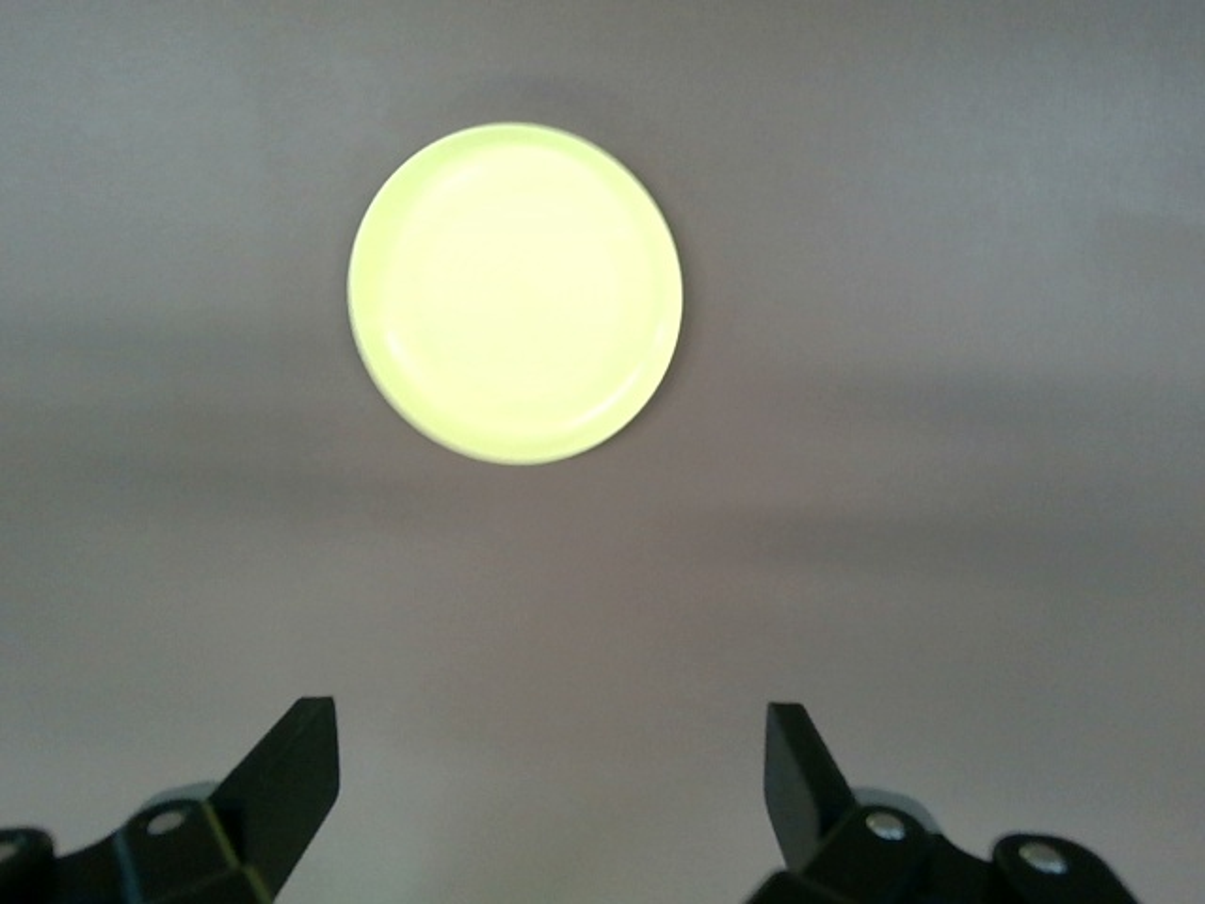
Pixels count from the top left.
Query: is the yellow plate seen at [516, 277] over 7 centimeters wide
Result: yes
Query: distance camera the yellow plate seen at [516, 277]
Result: roughly 40.9 centimeters
